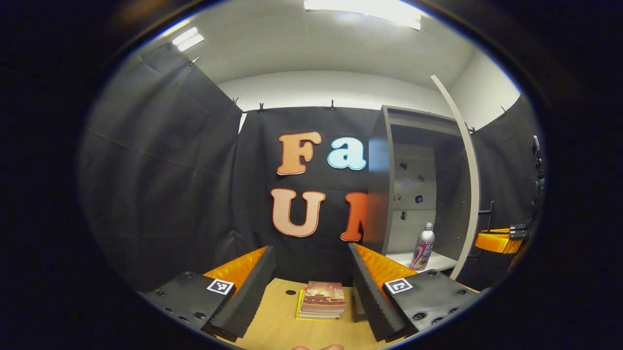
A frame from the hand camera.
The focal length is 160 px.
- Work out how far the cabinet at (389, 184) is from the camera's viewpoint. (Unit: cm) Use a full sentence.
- From the look of it, the cabinet at (389, 184) is 39.6 cm from the camera.
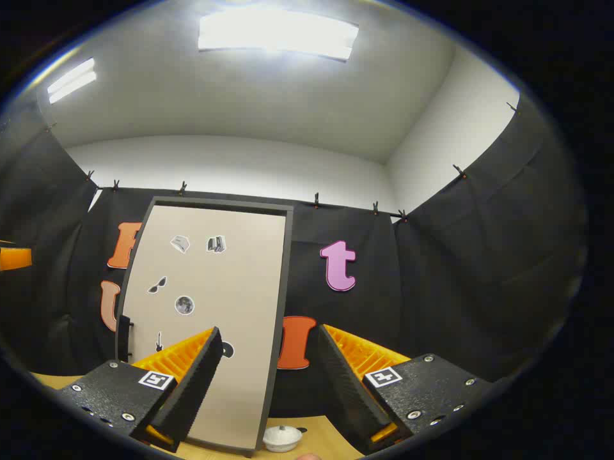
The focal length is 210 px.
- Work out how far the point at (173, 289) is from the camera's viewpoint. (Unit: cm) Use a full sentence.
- From the look of it, the point at (173, 289) is 36.9 cm from the camera.
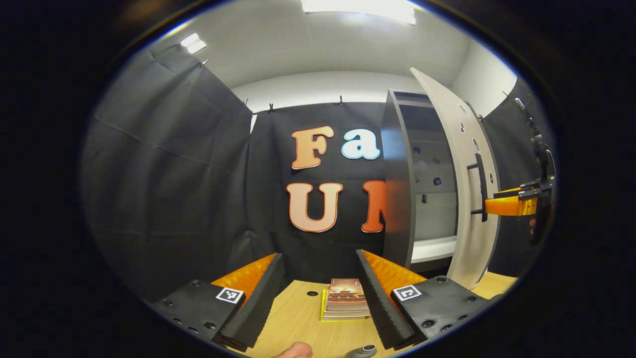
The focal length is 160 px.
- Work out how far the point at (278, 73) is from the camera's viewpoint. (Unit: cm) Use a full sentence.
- From the look of it, the point at (278, 73) is 192.0 cm from the camera.
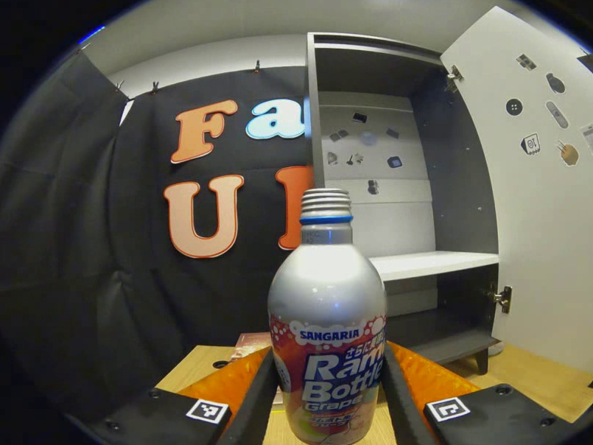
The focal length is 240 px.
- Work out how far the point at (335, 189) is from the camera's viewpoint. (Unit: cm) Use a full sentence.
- From the look of it, the point at (335, 189) is 11.6 cm from the camera.
